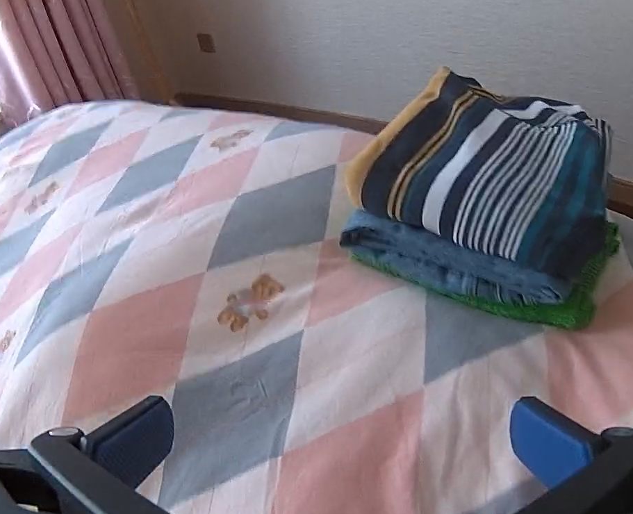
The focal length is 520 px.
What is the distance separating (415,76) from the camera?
158.8cm

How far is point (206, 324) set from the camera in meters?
0.553

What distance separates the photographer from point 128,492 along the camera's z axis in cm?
7.5

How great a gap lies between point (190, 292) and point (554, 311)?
0.393 meters

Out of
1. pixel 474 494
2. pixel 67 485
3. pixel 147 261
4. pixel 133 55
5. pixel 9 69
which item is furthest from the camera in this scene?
pixel 133 55

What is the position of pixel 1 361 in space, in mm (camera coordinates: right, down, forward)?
(-420, 133, 588)

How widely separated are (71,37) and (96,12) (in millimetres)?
146

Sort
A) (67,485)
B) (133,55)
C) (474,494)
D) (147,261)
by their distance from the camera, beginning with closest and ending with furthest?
(67,485) < (474,494) < (147,261) < (133,55)

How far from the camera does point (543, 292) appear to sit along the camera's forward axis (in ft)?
1.462

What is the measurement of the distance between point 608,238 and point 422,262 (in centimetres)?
22.6

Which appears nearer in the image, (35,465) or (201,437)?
(35,465)

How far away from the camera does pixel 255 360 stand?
1.704ft

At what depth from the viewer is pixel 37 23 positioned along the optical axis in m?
1.508

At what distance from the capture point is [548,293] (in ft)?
1.444

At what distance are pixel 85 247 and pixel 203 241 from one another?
19.3 centimetres

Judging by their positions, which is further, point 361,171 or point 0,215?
point 0,215

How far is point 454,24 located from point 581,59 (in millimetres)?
388

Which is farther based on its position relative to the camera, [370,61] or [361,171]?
[370,61]

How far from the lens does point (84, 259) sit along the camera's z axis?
0.656 m

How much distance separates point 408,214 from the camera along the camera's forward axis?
50.2cm

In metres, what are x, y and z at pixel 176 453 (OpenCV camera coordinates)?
(-0.136, 0.187, 0.462)

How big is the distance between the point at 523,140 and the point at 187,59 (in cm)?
198.3

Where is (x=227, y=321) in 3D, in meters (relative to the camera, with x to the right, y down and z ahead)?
(-0.096, 0.069, 0.554)
